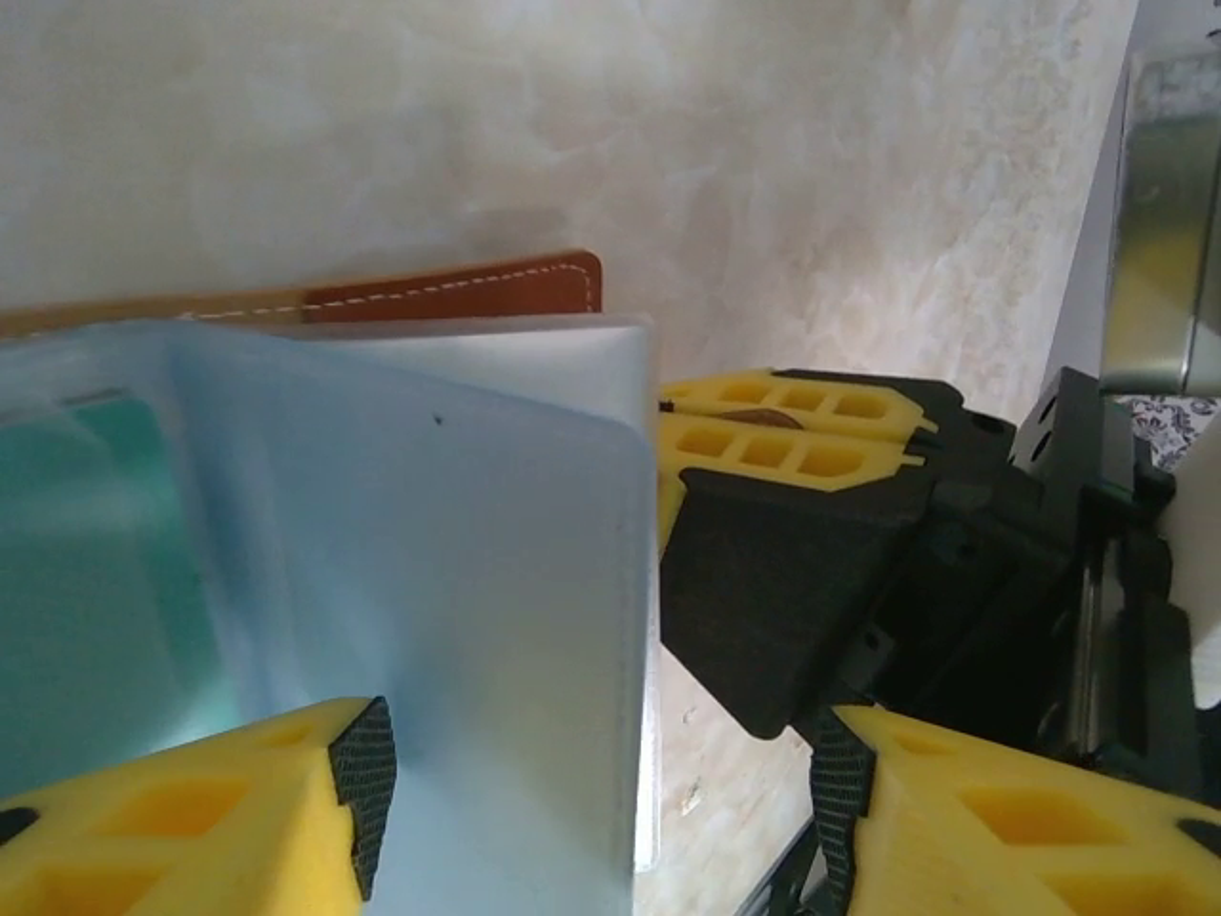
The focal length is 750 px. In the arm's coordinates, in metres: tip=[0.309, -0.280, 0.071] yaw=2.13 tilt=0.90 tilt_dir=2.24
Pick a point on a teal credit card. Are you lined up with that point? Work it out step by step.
Teal credit card: at (96, 554)
Going straight down, the gripper lands at: (344, 590)
Error right in the picture ~ -0.035 m
Error up in the picture ~ 0.023 m
Picture right, in the arm's axes = (cos(yaw), sin(yaw)) = (cos(2.13), sin(2.13)) = (-0.531, 0.848)
Picture up, in the arm's axes = (-sin(yaw), cos(yaw)) = (-0.848, -0.531)
Move = error right * picture right + error up * picture up = -0.035 * (-0.531, 0.848) + 0.023 * (-0.848, -0.531) = (-0.001, -0.042) m
Target = tip + move = (0.309, -0.280) + (-0.001, -0.042) = (0.308, -0.322) m
Distance to move = sqrt((-0.001)**2 + (-0.042)**2) = 0.042 m
Lined up (within 0.02 m)? 0.042 >= 0.02, so no
